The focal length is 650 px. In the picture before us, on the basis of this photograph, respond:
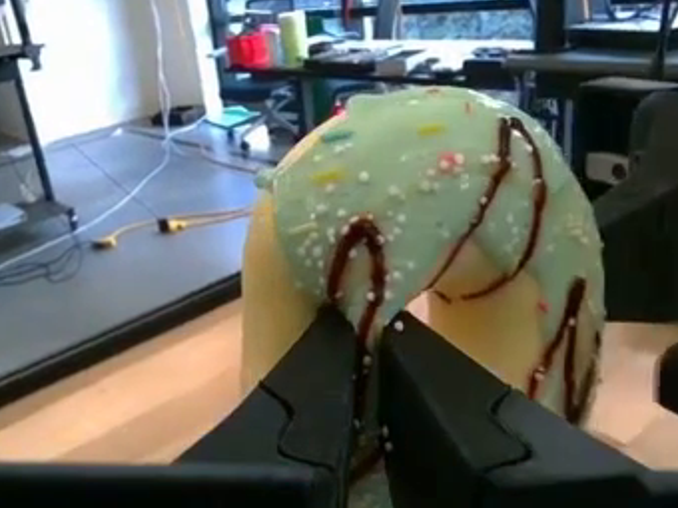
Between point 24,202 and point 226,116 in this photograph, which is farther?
point 226,116

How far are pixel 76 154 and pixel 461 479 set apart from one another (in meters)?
5.725

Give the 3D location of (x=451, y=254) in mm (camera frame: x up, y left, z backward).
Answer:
(0, -19, -112)

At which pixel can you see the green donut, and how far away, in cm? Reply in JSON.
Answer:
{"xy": [439, 240], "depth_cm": 10.9}

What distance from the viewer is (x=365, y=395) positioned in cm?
9.7

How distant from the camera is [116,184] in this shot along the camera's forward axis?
461.8 centimetres

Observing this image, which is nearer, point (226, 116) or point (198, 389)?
point (198, 389)

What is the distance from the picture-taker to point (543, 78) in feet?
3.595

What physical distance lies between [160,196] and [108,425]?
3.932m

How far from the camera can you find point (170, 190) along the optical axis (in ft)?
14.413

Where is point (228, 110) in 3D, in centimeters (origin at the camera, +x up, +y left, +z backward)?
(128.1, 99.5, -564.7)

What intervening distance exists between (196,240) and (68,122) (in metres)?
2.475

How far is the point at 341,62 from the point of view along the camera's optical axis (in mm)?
2696

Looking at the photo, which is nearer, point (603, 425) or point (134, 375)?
point (603, 425)

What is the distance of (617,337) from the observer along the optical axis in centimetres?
58.5

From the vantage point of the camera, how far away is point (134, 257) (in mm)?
3381

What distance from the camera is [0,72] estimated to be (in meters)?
3.454

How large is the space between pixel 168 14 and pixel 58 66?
1.067 metres
